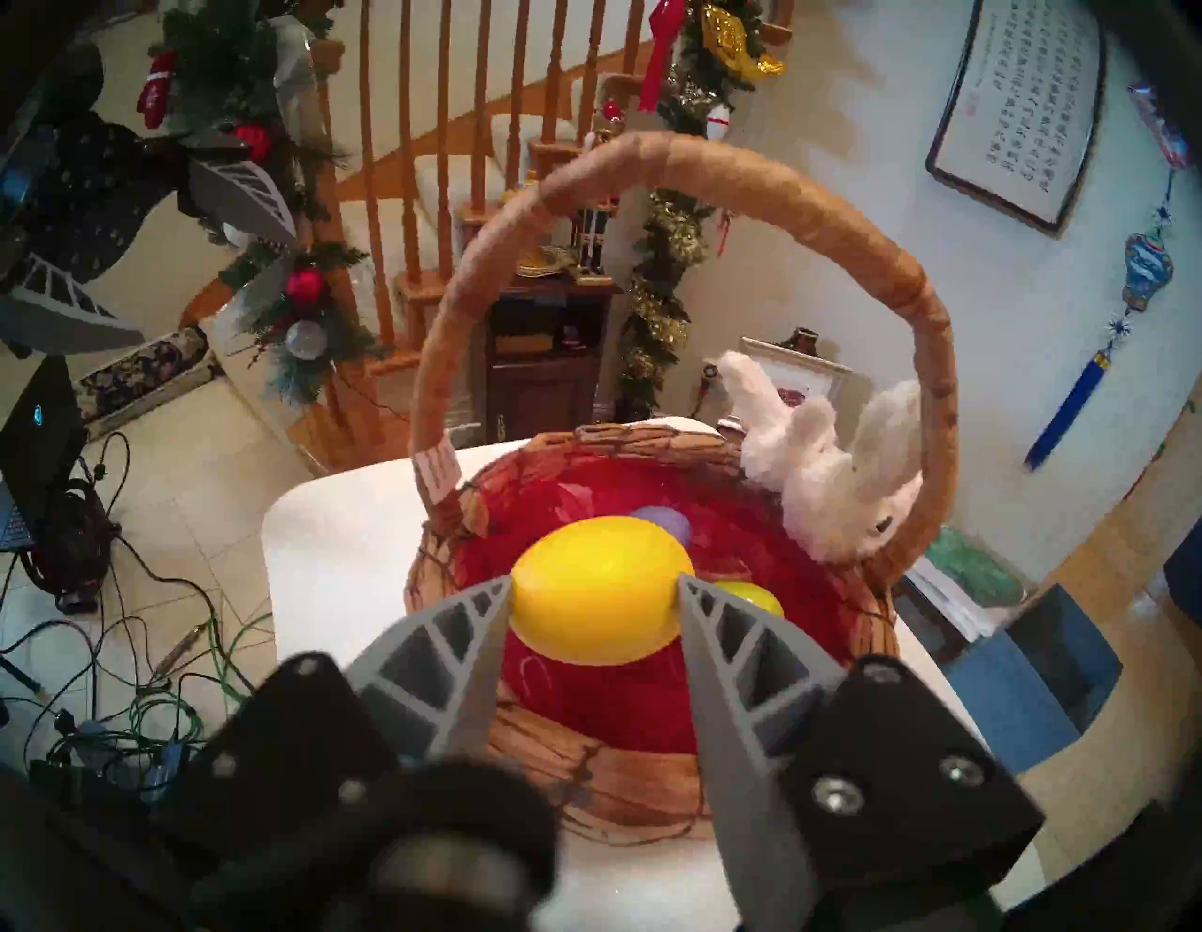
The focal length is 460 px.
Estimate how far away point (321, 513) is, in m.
0.364
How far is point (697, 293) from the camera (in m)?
1.304
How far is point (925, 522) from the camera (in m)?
0.178
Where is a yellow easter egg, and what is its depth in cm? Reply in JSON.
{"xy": [594, 587], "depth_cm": 11.5}
